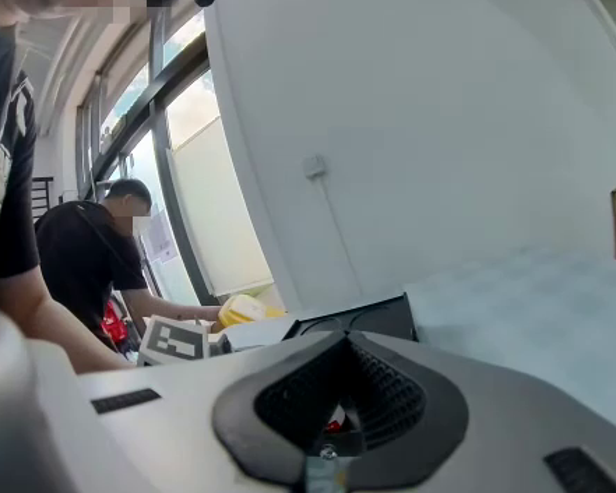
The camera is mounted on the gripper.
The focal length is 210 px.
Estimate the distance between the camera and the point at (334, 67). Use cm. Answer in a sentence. The distance between the lens and the point at (334, 67) is 72.5cm.
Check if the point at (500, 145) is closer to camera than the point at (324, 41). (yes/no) yes
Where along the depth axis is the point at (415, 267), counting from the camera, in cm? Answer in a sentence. The estimated depth of the point at (415, 267) from the camera is 77.6cm.
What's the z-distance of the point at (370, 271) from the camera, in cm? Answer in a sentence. The range from the camera to the point at (370, 271) is 85.3cm.
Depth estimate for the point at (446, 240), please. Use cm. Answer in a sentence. The camera is separated from the point at (446, 240) by 70.6cm.
